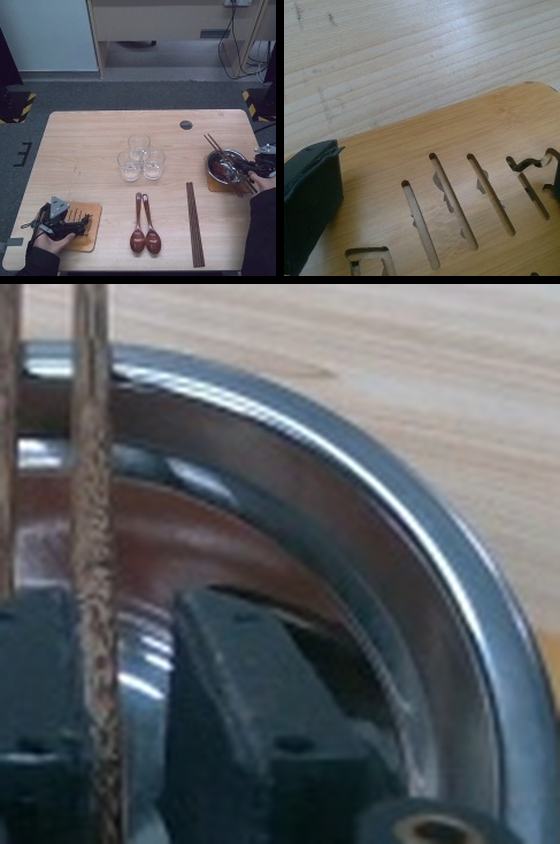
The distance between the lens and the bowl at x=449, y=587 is 13.9 cm.
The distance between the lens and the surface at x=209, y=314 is 24.7 cm.
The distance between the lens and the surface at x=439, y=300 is 25.2 cm.
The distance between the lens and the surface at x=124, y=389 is 16.1 cm.
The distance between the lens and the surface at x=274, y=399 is 15.8 cm.
